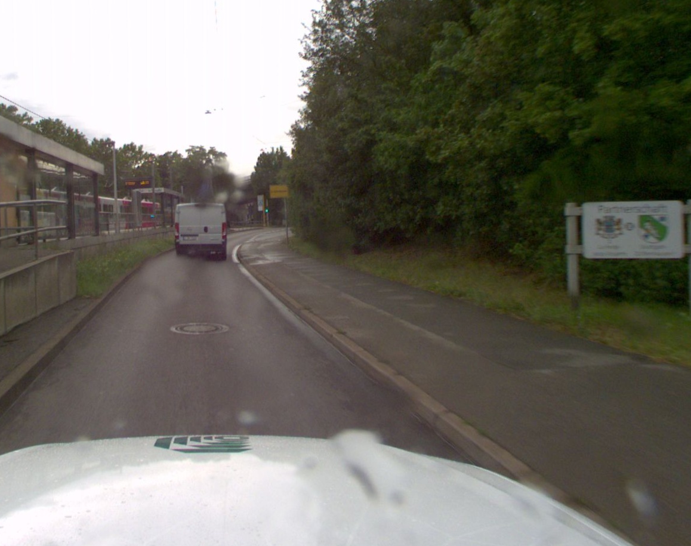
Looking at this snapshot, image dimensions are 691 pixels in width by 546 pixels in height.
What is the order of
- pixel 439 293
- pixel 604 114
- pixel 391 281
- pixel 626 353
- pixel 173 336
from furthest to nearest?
pixel 391 281, pixel 439 293, pixel 604 114, pixel 173 336, pixel 626 353

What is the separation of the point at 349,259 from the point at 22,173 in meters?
9.46

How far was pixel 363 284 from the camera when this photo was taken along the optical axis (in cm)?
1186

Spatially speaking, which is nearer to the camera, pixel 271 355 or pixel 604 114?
pixel 271 355

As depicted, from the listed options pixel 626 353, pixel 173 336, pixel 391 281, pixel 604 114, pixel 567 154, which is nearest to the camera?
pixel 626 353

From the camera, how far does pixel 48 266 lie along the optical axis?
8.17m

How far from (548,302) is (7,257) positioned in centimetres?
765

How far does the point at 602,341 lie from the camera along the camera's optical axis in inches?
275

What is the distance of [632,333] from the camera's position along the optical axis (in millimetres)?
7296

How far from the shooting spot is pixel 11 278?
259 inches

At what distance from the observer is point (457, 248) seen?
50.7 feet

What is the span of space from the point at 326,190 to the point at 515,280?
1068cm

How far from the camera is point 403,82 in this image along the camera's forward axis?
15386 millimetres

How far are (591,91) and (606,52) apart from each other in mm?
1008

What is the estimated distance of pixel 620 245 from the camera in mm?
7813

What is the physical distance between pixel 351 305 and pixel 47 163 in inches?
393

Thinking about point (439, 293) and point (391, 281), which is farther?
point (391, 281)

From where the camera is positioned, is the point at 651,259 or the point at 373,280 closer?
the point at 651,259

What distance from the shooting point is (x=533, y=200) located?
10567mm

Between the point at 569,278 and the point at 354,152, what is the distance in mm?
7254

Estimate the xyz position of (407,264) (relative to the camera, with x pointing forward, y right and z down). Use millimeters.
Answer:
(15366, 1334, -260)

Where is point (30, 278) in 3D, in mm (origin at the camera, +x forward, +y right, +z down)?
(7348, -4387, 118)

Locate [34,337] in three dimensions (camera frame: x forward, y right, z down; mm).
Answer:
(6410, -3747, 814)
